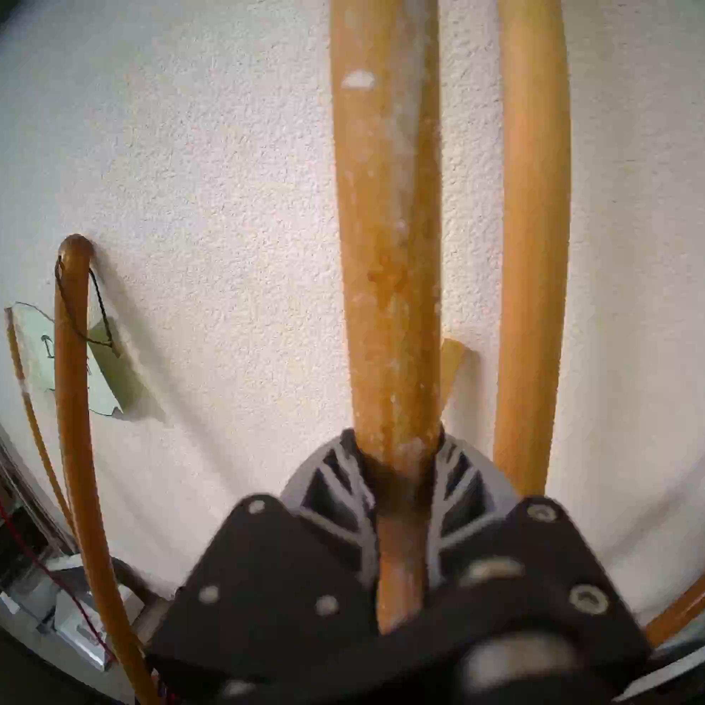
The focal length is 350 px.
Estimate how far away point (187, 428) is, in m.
0.376
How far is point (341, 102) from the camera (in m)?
0.071
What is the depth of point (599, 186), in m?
0.197
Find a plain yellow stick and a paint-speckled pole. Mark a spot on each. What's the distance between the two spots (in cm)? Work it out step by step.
Plain yellow stick: pixel (533, 247), depth ≈ 15.0 cm
Paint-speckled pole: pixel (385, 247), depth ≈ 7.8 cm
Difference in the image plane ≈ 6.7 cm
Depth difference = 15.0 − 7.8 = 7.2 cm
Total distance = √(difference in the image plane² + depth difference²) = √(6.7² + 7.2²) = 9.8 cm
